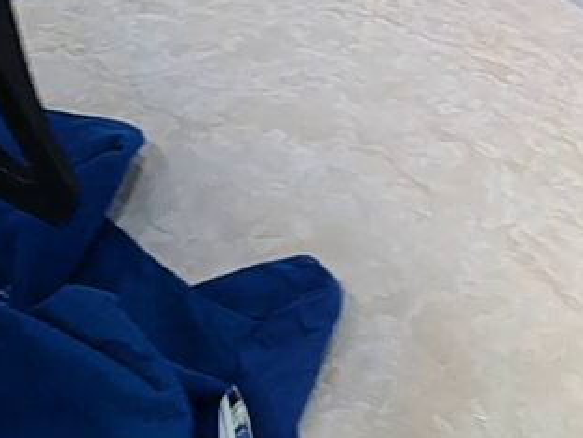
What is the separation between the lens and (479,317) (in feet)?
1.053

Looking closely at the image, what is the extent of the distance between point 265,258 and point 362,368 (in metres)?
0.083

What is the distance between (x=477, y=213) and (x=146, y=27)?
31.7 cm

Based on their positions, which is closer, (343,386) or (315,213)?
(343,386)

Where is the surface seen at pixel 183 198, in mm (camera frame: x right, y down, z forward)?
(-64, -12, 372)

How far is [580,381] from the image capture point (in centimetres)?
29.5

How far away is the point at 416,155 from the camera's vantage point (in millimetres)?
409

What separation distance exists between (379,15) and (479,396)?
0.366 meters

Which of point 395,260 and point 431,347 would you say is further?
point 395,260

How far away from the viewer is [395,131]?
1.396ft

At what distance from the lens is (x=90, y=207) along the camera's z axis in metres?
0.328

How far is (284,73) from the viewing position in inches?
18.51

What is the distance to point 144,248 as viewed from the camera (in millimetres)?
343

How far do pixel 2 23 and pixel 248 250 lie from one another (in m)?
0.201

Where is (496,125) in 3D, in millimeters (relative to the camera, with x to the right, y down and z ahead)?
(147, -66, 437)

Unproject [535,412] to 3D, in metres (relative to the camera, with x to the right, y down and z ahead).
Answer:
(0.119, 0.093, 0.283)

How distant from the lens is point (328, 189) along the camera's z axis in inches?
15.06

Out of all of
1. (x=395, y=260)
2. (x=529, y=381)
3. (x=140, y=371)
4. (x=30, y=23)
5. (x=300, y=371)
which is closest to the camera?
(x=140, y=371)

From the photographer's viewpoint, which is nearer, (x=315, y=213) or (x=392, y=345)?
(x=392, y=345)

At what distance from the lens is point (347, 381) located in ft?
0.959

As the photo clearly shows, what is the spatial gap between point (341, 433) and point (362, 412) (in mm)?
15

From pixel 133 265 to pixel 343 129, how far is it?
176 mm

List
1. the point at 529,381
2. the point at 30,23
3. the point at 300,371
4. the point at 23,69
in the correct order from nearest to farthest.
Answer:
the point at 23,69, the point at 300,371, the point at 529,381, the point at 30,23
